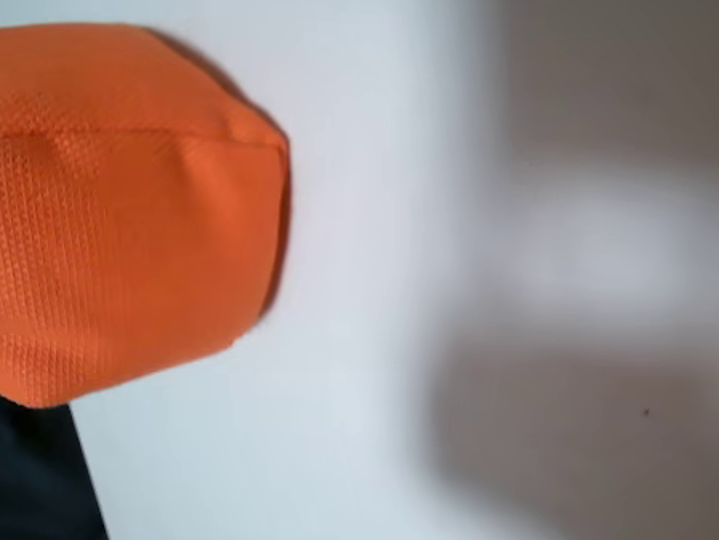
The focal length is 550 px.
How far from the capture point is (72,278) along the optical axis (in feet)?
0.299

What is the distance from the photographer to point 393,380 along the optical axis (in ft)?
0.394

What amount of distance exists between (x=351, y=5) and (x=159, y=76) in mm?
36

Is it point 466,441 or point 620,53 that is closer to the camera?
point 620,53

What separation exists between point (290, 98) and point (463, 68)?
0.119 feet

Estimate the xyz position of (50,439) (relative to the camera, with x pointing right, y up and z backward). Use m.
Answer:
(-0.172, -0.095, -0.320)

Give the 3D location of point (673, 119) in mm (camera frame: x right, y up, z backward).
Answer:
(43, 21, -75)

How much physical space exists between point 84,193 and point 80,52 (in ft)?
0.090

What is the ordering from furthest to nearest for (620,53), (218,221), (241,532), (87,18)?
(241,532)
(87,18)
(218,221)
(620,53)

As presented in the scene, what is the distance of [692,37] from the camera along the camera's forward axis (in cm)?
7.1

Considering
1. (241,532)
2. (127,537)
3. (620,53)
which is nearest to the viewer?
(620,53)

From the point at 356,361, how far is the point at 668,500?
0.220 ft

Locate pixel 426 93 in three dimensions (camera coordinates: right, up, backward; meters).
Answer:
(0.011, 0.029, -0.094)

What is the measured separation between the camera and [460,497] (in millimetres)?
120

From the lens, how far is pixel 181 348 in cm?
11.1

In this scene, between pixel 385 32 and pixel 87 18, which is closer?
pixel 385 32

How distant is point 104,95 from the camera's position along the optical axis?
3.70 inches

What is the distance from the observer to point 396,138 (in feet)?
0.328

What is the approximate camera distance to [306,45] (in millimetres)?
104

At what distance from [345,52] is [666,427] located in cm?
8.5

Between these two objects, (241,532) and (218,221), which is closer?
(218,221)

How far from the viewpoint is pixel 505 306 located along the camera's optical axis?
0.099m

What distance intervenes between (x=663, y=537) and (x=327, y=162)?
0.309ft
